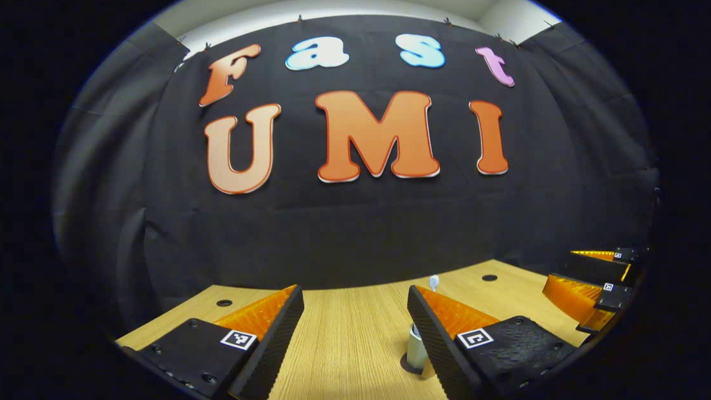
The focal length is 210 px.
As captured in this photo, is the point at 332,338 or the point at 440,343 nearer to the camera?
the point at 440,343

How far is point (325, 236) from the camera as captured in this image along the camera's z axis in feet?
1.71

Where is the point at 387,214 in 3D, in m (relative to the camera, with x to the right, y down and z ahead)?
(0.085, 0.043, 0.539)

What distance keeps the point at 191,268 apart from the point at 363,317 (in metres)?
0.57

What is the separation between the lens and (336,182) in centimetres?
51.7

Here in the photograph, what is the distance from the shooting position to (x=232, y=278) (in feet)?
1.66

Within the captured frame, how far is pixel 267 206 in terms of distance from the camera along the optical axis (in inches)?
19.48

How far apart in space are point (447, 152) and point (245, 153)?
0.57 m

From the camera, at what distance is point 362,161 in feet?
1.71

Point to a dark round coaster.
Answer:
[406, 366]

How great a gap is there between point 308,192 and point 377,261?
0.29 m

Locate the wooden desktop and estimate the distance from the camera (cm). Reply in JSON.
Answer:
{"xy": [351, 349], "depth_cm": 33.5}

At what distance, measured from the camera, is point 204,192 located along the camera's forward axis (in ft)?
1.53

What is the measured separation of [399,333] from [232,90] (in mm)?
871

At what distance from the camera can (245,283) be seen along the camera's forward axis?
51.4 cm

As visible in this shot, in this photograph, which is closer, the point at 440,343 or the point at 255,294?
the point at 440,343

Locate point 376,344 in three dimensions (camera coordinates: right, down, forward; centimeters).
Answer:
(5.0, 36.7, 34.7)

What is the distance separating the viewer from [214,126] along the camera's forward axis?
452 mm

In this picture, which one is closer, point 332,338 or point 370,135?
point 332,338
